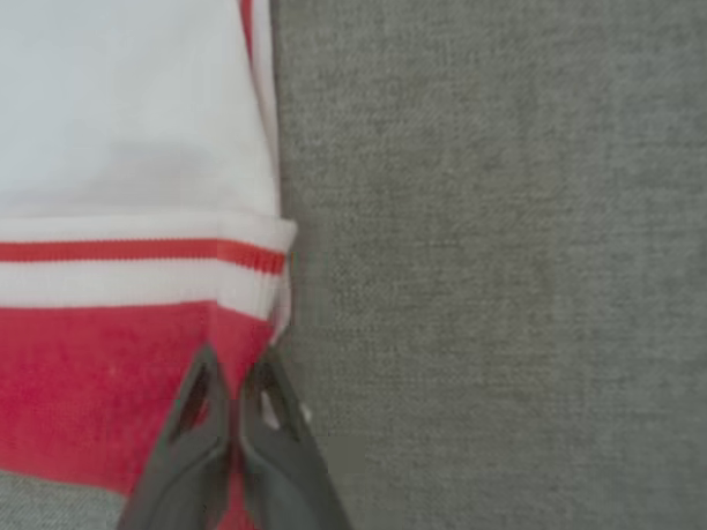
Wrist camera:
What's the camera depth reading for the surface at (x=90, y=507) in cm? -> 11
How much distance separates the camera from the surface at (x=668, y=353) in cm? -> 10
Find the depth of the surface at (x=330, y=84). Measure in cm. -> 10
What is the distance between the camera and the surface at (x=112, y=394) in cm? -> 10
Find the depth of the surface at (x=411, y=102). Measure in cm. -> 10
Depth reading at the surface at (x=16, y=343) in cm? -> 10
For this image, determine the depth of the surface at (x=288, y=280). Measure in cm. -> 10
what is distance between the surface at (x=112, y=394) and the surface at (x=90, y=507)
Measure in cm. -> 3
